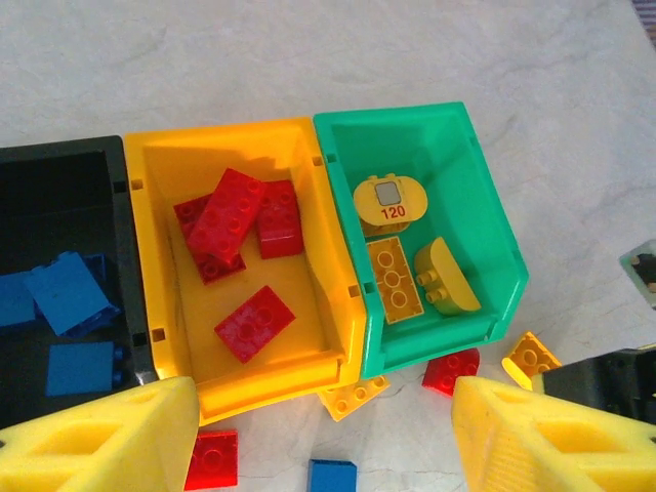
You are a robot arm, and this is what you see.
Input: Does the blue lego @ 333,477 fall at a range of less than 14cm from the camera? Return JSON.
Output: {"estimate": false}
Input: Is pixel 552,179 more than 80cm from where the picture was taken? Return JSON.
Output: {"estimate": false}
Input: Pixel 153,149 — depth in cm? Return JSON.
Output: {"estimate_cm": 24.7}
